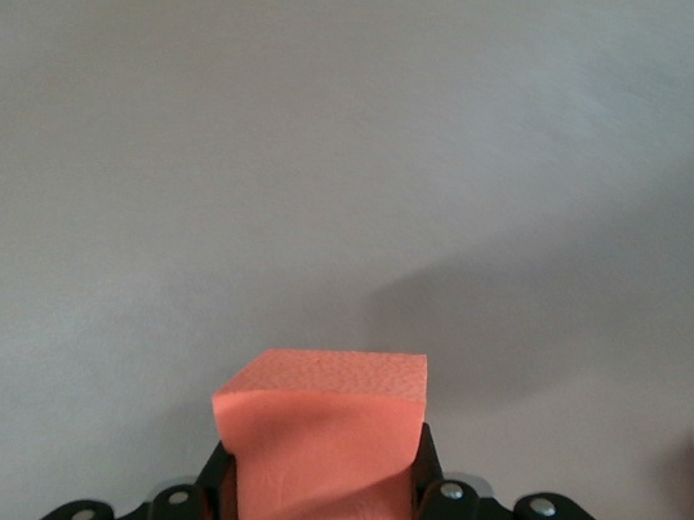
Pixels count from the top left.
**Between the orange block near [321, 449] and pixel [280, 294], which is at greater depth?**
pixel [280, 294]

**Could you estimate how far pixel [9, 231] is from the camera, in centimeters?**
27.4

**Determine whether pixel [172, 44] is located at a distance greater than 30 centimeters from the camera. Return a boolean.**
False

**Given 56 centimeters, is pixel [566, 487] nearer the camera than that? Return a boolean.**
True

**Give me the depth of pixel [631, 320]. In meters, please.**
0.247

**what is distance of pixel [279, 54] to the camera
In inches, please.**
10.0

